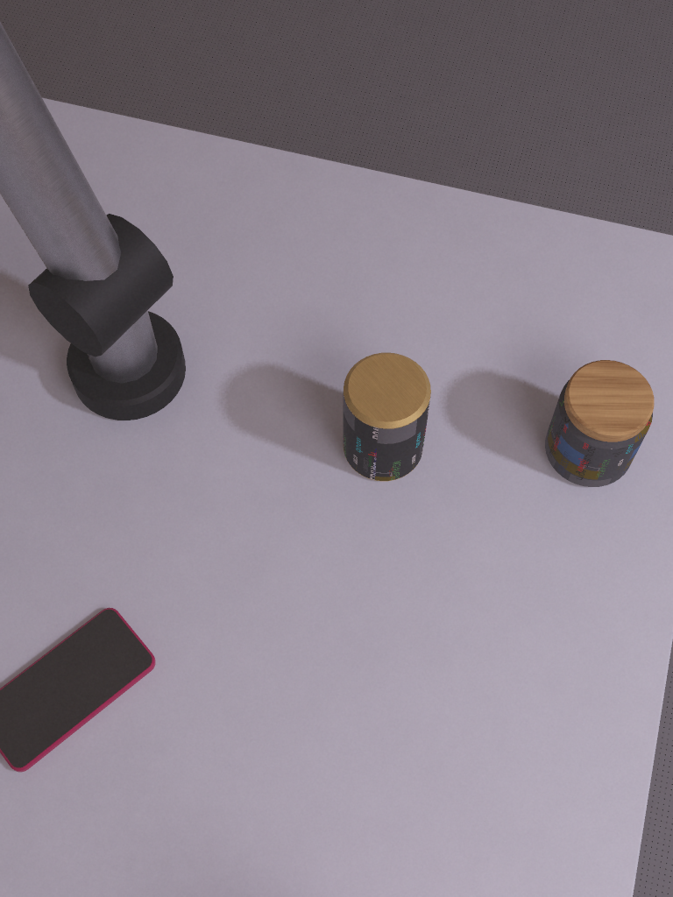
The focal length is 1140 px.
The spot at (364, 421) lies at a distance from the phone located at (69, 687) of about 33 cm.
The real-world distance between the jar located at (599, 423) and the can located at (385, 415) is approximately 18 cm.
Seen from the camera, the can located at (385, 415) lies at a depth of 94 cm.
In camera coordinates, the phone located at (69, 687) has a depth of 94 cm.
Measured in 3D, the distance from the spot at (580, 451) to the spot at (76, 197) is 47 cm.
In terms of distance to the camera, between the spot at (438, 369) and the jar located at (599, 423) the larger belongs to the spot at (438, 369).
